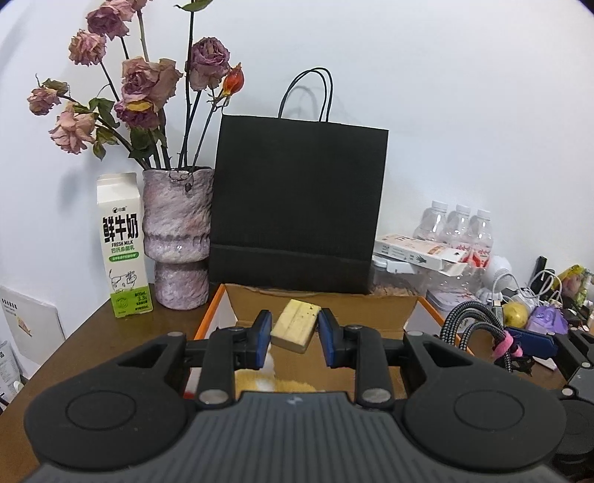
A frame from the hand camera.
**Question:** Would the milk carton near [118, 197] fit inside a box that only just holds the wooden block near [291, 333]?
**Answer:** no

**Question:** Suppose you set the wooden block near [291, 333] and the milk carton near [118, 197] one over the other. Which one could fully conceal the other beneath it, the milk carton near [118, 197] or the wooden block near [291, 333]?
**Answer:** the milk carton

